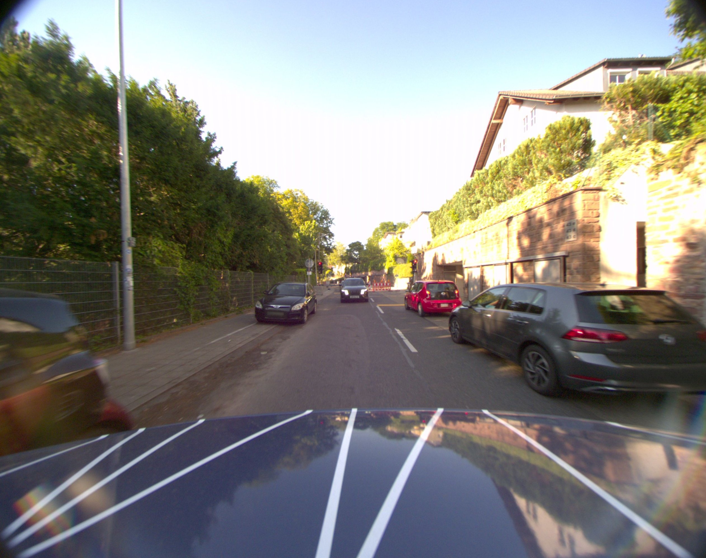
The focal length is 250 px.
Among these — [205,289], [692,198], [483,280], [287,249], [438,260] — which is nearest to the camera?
[692,198]

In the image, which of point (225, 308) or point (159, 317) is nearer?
point (159, 317)

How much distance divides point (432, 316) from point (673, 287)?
654 centimetres

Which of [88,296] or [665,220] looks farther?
[88,296]

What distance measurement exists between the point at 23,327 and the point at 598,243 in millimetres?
10456

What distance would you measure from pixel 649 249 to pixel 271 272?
1686 centimetres

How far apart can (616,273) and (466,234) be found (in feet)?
32.7

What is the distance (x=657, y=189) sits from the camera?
17.1 ft

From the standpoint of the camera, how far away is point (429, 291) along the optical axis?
982 cm

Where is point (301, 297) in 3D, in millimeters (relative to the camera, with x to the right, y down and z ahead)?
(-2183, 790, 10790)

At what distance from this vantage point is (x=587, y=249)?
6.96 m

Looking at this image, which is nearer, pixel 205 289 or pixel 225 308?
pixel 205 289

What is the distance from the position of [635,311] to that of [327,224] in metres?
56.1

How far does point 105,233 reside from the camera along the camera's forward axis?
5.75 m

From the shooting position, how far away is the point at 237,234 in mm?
11435

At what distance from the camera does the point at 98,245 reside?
5495 millimetres

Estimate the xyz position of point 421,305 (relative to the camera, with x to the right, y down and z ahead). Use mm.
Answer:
(2624, 1048, 9767)

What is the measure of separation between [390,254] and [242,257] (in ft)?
132

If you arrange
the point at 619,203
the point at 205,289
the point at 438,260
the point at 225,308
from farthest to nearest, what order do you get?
the point at 438,260
the point at 225,308
the point at 205,289
the point at 619,203

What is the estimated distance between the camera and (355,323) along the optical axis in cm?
957

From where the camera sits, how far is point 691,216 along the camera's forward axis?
15.2 feet

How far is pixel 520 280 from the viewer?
9707 millimetres

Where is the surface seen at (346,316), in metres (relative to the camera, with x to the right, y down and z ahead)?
(-0.29, 1.70, 11.53)
